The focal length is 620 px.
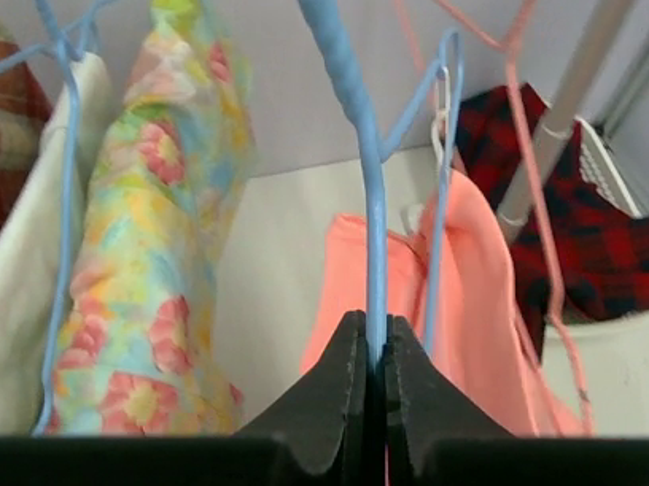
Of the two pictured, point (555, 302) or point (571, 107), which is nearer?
point (571, 107)

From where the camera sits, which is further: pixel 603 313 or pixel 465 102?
pixel 465 102

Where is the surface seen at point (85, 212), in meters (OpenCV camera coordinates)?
(-0.149, -0.019, 0.406)

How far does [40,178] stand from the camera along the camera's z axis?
1.275 ft

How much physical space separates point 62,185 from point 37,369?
113mm

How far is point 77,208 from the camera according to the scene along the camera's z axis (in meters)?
0.406

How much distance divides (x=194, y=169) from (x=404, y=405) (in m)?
0.398

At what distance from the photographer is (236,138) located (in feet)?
1.677

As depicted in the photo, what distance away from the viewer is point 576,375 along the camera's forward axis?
686mm

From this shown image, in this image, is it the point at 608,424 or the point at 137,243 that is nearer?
the point at 137,243

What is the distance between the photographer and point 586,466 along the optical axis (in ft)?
0.107

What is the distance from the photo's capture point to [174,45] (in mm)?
448

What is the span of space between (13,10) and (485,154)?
1.683ft

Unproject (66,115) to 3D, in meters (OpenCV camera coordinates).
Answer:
(-0.164, -0.082, 0.414)

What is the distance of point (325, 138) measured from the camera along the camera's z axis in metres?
0.811

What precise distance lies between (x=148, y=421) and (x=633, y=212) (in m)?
0.661

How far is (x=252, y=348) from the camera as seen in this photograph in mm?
693

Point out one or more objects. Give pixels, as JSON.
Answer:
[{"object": "skirt", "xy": [476, 299]}, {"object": "blue hanger", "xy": [341, 61]}]
